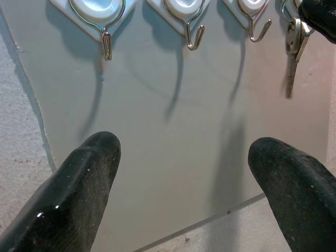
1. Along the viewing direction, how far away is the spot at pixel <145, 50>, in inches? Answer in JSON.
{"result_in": 6.3}
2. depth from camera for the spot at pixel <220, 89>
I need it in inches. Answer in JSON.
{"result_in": 7.7}
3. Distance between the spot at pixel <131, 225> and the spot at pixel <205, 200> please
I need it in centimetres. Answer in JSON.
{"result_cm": 8.0}
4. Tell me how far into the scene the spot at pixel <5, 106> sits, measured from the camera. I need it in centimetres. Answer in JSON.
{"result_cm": 13.8}
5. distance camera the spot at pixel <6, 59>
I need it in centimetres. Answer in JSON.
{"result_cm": 13.1}
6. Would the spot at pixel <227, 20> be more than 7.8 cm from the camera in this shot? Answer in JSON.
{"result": true}
